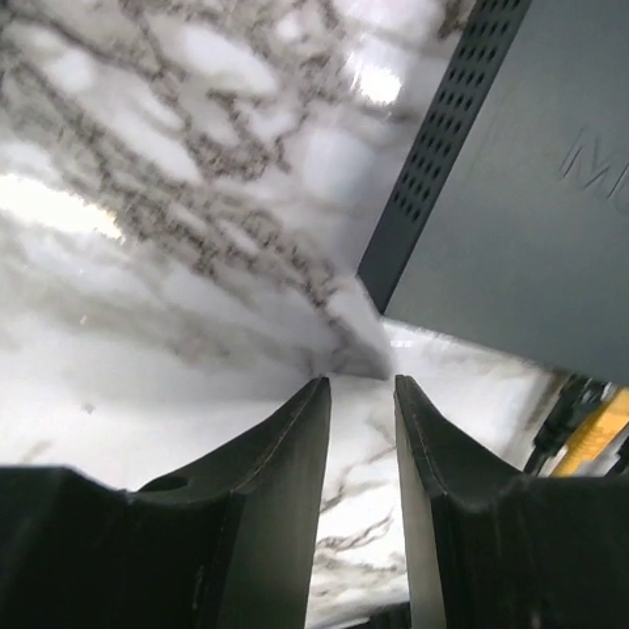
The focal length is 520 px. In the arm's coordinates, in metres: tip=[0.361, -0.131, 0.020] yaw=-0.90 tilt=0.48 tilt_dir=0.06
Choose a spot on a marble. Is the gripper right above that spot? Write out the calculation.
Marble: pixel (177, 173)
Spot straight below the gripper: (350, 376)
Error right in the picture ≈ -0.038 m
Error up in the picture ≈ 0.062 m
Picture right, in the arm's axes = (cos(yaw), sin(yaw)) = (cos(-0.90), sin(-0.90)) = (0.622, -0.783)
Picture up, in the arm's axes = (-sin(yaw), cos(yaw)) = (0.783, 0.622)
Move = error right * picture right + error up * picture up = -0.038 * (0.622, -0.783) + 0.062 * (0.783, 0.622) = (0.025, 0.068) m
New position = tip + move = (0.361, -0.131) + (0.025, 0.068) = (0.386, -0.063) m
Distance to move = sqrt(0.025^2 + 0.068^2) = 0.072 m
Lined up (within 0.02 m)? 0.072 >= 0.02, so no
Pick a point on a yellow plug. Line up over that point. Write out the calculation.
Yellow plug: pixel (599, 429)
Spot straight below the gripper: (350, 376)
Error right in the picture ≈ 0.080 m
Error up in the picture ≈ -0.026 m
Picture right, in the arm's axes = (cos(yaw), sin(yaw)) = (cos(-0.90), sin(-0.90)) = (0.622, -0.783)
Picture up, in the arm's axes = (-sin(yaw), cos(yaw)) = (0.783, 0.622)
Move = error right * picture right + error up * picture up = 0.080 * (0.622, -0.783) + (-0.026) * (0.783, 0.622) = (0.029, -0.079) m
New position = tip + move = (0.361, -0.131) + (0.029, -0.079) = (0.390, -0.210) m
Distance to move = sqrt(0.029^2 + (-0.079)^2) = 0.084 m
Lined up before the move (within 0.02 m)? 0.084 >= 0.02, so no
